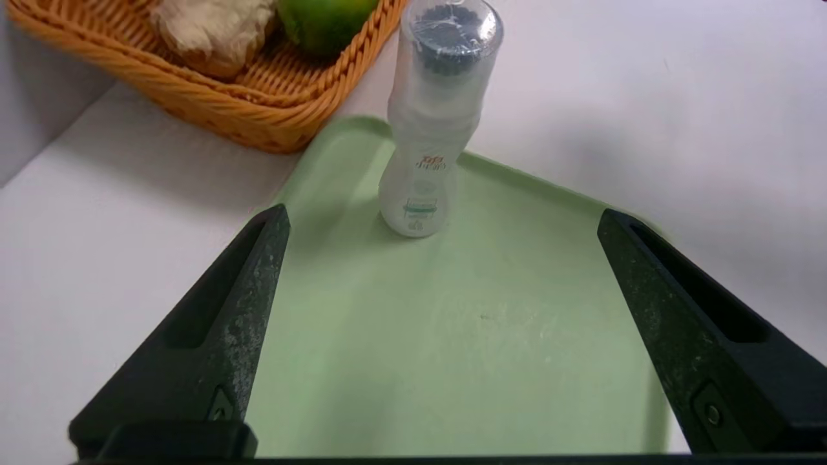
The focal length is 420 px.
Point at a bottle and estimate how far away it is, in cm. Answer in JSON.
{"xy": [452, 28], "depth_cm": 15.1}
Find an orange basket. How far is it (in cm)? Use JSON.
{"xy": [268, 108], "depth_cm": 20.8}
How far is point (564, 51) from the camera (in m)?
0.38
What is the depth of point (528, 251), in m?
0.28
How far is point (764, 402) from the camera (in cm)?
6.6
